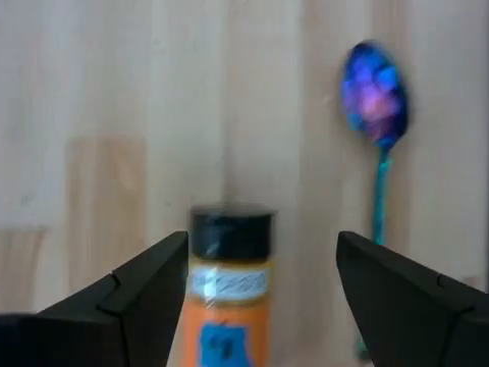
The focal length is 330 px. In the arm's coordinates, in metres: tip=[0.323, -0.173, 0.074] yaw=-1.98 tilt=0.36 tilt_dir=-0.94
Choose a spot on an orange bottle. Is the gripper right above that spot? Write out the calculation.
Orange bottle: pixel (227, 291)
Spot straight below the gripper: (238, 223)
Error right in the picture ≈ -0.006 m
Error up in the picture ≈ -0.031 m
Picture right, in the arm's axes = (cos(yaw), sin(yaw)) = (cos(-1.98), sin(-1.98)) = (-0.398, -0.917)
Picture up, in the arm's axes = (-sin(yaw), cos(yaw)) = (0.917, -0.398)
Move = error right × picture right + error up × picture up = -0.006 × (-0.398, -0.917) + (-0.031) × (0.917, -0.398) = (-0.026, 0.018) m
New position = tip + move = (0.323, -0.173) + (-0.026, 0.018) = (0.297, -0.155) m
Distance to move = √((-0.026)² + 0.018²) = 0.032 m
Lined up (within 0.02 m)? 0.032 ≥ 0.02, so no
